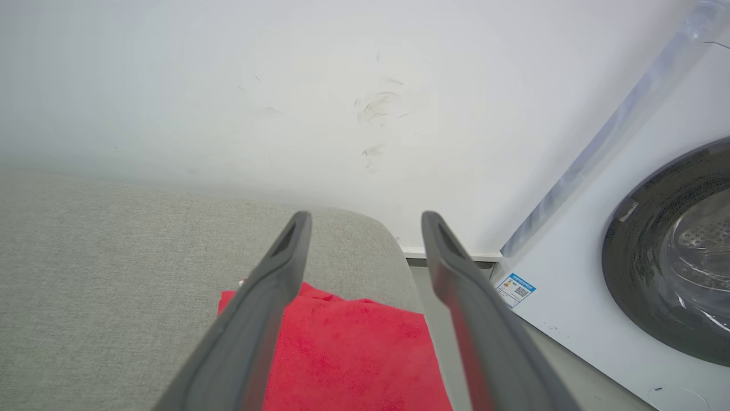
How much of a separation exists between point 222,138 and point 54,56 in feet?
0.865

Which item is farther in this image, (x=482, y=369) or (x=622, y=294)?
(x=622, y=294)

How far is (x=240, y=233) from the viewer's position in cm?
34.6

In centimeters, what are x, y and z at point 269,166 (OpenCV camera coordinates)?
(-19.1, -7.3, 56.9)

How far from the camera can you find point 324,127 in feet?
1.764

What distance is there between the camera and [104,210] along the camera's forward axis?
312 mm

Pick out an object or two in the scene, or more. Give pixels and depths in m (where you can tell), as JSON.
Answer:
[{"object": "white washer", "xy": [673, 245]}, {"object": "wall", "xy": [228, 85], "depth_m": 0.467}]

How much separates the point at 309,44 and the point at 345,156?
8.46 inches

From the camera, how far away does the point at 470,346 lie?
67 millimetres

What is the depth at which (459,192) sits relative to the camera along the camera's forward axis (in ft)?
2.267

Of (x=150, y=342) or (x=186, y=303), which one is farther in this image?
(x=186, y=303)

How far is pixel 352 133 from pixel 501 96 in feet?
1.009

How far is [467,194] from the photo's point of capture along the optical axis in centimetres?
70.1

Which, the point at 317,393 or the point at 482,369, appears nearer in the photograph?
the point at 482,369

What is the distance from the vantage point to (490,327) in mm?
65

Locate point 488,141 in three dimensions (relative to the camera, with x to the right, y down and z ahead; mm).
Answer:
(279, -135, 612)

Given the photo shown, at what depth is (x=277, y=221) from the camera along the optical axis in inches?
15.23

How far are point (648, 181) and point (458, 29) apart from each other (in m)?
0.549
